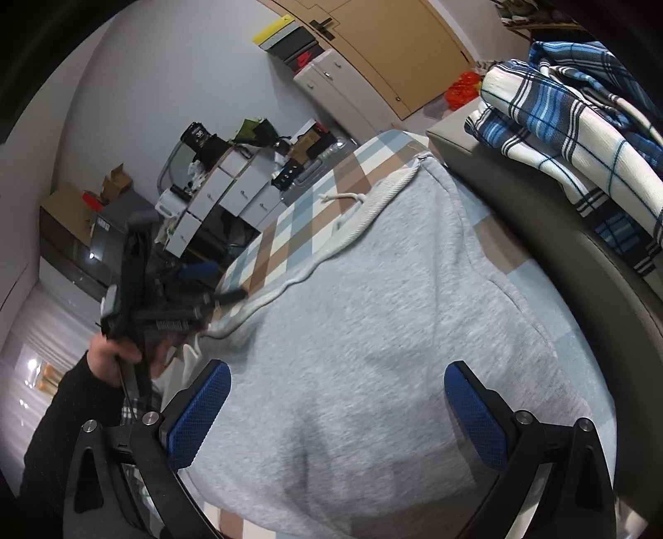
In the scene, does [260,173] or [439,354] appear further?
[260,173]

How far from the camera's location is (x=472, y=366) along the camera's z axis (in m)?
0.106

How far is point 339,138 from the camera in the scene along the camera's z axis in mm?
1074

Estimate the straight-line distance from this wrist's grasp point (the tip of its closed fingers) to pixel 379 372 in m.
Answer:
0.033

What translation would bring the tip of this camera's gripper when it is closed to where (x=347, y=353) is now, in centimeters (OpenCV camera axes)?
(0.4, 0.9, 4.1)

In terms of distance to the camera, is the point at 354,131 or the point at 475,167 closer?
the point at 475,167

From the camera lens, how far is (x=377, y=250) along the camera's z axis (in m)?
0.203

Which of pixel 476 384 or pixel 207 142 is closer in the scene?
pixel 476 384

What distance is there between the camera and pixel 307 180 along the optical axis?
1.155 meters

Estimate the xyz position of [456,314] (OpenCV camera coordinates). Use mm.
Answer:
(61, 15, 124)

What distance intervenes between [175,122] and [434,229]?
205.4cm

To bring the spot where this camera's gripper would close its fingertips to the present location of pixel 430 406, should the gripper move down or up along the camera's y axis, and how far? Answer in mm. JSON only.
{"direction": "down", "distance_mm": 23}

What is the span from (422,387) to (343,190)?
0.376 metres

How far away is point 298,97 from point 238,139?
0.509 metres

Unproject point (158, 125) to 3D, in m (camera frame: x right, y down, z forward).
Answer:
(-1.357, -1.211, 1.266)

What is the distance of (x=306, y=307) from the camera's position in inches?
9.01

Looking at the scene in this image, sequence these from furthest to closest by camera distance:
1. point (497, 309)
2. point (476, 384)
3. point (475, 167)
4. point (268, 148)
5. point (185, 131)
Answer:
point (268, 148) > point (185, 131) > point (475, 167) > point (497, 309) > point (476, 384)

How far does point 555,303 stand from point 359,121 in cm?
135.0

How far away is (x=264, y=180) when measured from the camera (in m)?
1.322

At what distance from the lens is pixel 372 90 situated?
3.336 feet

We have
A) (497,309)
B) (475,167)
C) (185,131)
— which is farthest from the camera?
(185,131)

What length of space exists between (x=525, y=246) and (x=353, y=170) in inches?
14.40

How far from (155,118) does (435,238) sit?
216.9cm

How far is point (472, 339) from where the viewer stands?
0.370 feet

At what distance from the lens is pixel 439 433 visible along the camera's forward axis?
0.100m

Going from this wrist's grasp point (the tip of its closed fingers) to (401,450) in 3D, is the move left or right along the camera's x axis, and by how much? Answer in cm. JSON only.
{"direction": "right", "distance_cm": 3.1}

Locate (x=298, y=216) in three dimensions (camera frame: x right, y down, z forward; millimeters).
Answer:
(-82, -144, 508)
